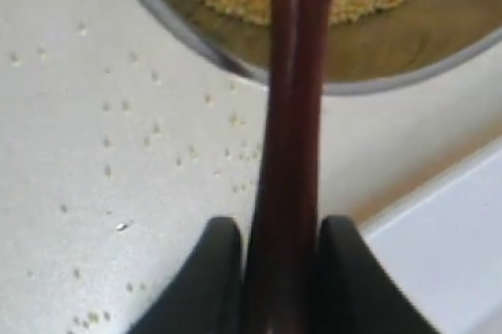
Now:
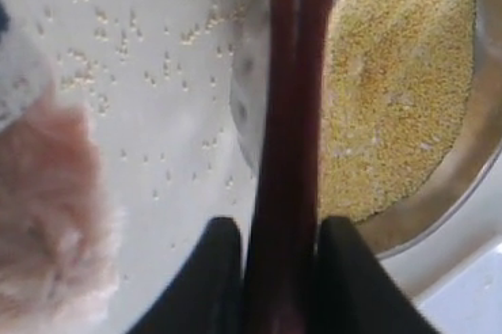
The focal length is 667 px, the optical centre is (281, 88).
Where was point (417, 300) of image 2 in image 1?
[471, 160]
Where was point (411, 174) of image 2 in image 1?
out of view
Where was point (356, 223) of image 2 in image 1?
[336, 26]
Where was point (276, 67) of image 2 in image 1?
moved
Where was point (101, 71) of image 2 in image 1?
out of view
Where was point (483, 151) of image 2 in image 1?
out of view
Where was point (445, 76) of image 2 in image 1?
out of view
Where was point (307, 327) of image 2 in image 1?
on the gripper
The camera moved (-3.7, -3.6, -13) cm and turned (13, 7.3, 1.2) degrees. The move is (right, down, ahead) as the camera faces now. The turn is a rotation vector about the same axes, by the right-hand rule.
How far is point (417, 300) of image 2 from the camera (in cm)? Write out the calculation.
Match in image 1: (471, 160)
Lens distortion: small
Corrected for the turn = (471, 160) rotated by (-13, -7.3, -1.2) degrees = (392, 312)
Parallax in x = 392 - 417 = -25 px
Pixels from centre = 392 - 281 = 111 px
Depth = (focal length * move right - pixels from centre * move ahead) / parallax = (667 * (-3.7) - 111 * (-13)) / (-25) = (-2467.9 - (-1443)) / (-25) = -1024.9 / (-25) = 41.0 cm
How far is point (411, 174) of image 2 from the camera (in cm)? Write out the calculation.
Match in image 1: out of view, so can't triangulate
Depth by eye ~ 28.8 cm
